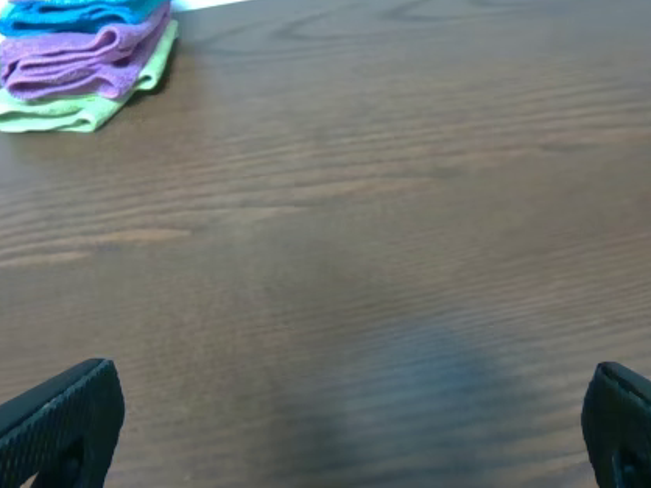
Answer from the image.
Would you say the cloth at pixel x=80, y=113 is left or right of the gripper?

left

How far does the purple towel at pixel x=66, y=64 sit from the gripper fingertips? Roughly is fine.

40 centimetres

Question for the scene: gripper goes 40 centimetres ahead in its facing direction — is the cloth at pixel x=80, y=113 still beyond it? Answer yes or no.

no

